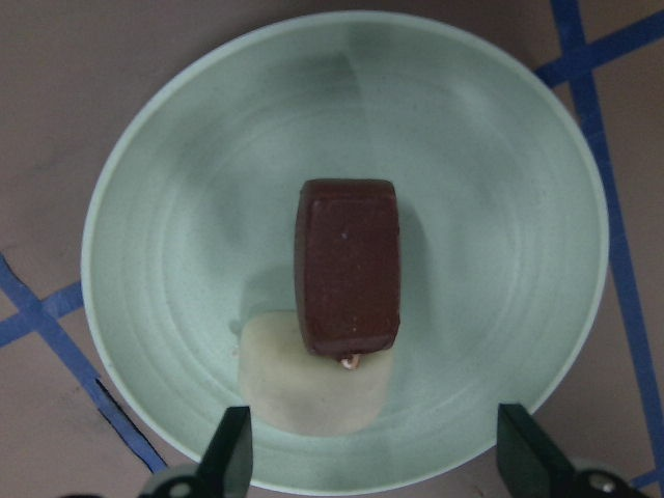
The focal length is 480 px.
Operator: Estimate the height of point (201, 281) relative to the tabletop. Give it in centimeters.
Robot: About 0.0cm.
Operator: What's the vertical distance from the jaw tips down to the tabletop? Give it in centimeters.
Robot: About 6.1cm.
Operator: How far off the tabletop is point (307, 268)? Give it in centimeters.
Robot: About 4.7cm.
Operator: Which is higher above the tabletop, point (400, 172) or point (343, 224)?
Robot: Point (343, 224).
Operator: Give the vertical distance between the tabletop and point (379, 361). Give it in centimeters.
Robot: About 3.5cm.
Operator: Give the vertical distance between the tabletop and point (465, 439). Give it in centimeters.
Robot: About 2.0cm.
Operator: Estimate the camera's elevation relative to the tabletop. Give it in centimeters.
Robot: About 18.8cm.
